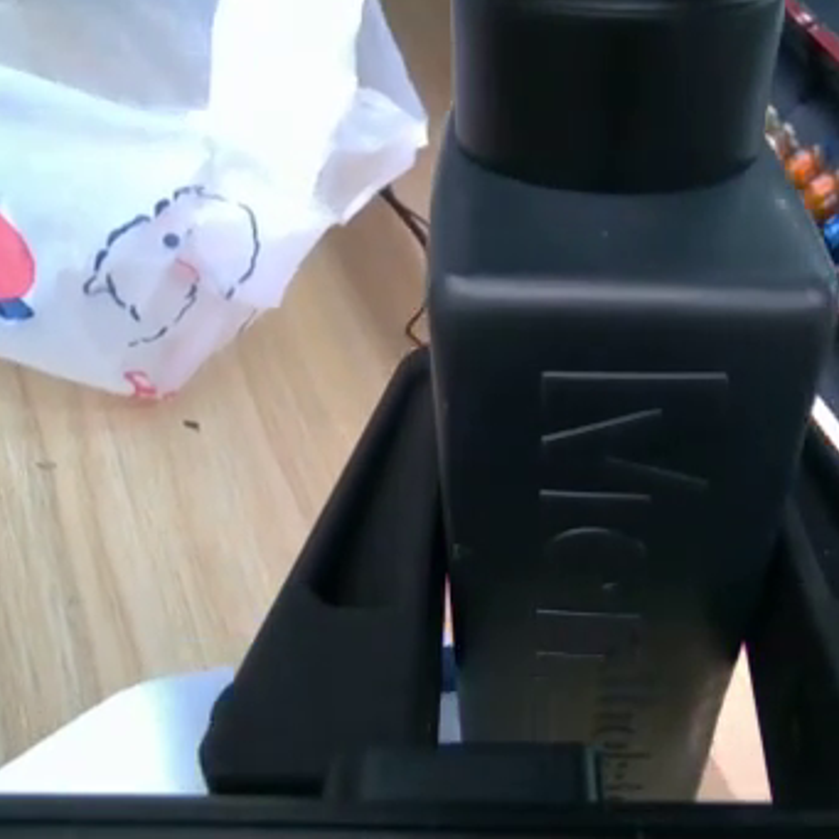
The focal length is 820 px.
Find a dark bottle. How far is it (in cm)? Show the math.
Location: (636, 294)
Edge pixels: (433, 375), (814, 379)
Apparent size = sqrt((814 - 433)**2 + (379 - 375)**2) = 381 px
Actual size ~ 3.1 cm
Depth = focal length * actual size / apparent size = 820 * 3.1 / 381 = 6.7 cm
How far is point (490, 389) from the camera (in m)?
0.067
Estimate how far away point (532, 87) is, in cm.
6.8
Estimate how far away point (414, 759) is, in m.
0.060
